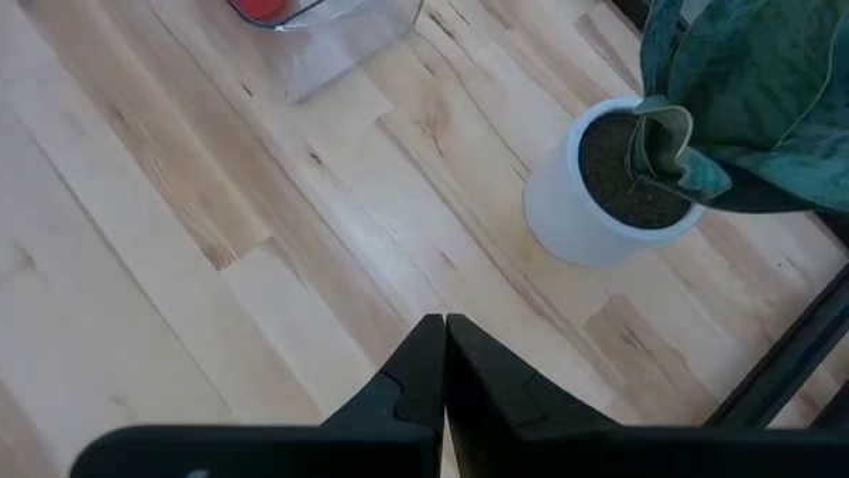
Prompt: From the wrist cam's point of view, where is the green plant relative to the gripper's aim, horizontally and vertically?
Response: 14 cm to the right; 3 cm up

Prompt: Which way is the white pot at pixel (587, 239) from the gripper, left or right?
Response: right

Prompt: Camera-to-green plant range?
Response: 20 cm

Prompt: What's the remaining forward stroke to the white pot?
Response: 19 cm

